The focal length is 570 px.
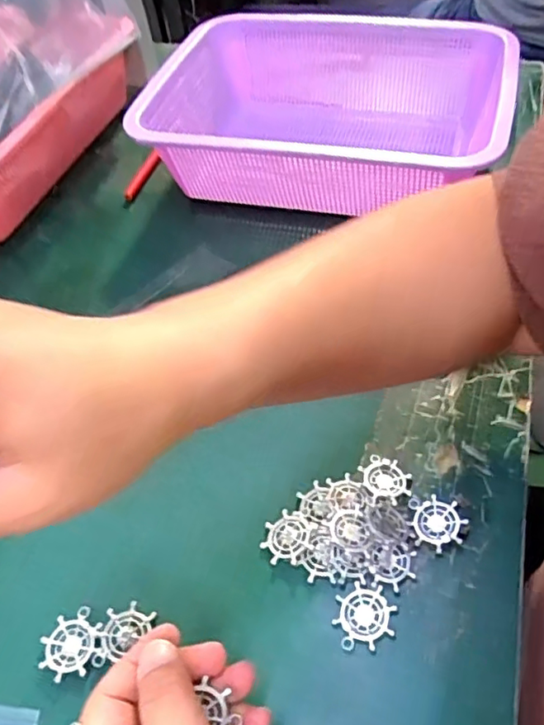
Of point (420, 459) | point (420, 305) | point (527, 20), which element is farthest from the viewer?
point (527, 20)

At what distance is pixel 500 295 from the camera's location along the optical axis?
0.826 feet

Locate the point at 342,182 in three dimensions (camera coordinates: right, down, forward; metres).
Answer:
(0.056, -0.138, 0.441)

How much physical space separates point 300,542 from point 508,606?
115 millimetres

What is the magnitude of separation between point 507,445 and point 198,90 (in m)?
0.435

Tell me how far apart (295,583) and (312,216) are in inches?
12.33

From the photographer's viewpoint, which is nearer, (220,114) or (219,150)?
(219,150)

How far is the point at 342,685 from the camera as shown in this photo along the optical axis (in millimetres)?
274

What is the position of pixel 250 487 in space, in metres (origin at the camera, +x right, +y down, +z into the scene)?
(-0.012, 0.075, 0.338)

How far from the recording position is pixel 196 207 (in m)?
0.525

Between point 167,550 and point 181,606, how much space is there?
3.1cm

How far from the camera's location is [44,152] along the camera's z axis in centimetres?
51.6

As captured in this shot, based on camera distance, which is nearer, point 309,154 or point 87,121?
point 309,154

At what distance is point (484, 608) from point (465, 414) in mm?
121

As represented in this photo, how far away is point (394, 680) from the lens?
0.270m

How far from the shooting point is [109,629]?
0.302m

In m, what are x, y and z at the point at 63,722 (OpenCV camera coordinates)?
(-0.101, 0.177, 0.279)

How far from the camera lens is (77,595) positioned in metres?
0.316

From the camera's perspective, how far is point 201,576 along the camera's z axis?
12.42 inches

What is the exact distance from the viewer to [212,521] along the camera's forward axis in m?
0.328

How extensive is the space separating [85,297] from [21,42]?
0.270m

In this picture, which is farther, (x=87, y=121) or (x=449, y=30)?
(x=87, y=121)

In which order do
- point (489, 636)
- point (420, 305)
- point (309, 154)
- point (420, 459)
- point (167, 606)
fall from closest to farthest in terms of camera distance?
point (420, 305), point (489, 636), point (167, 606), point (420, 459), point (309, 154)
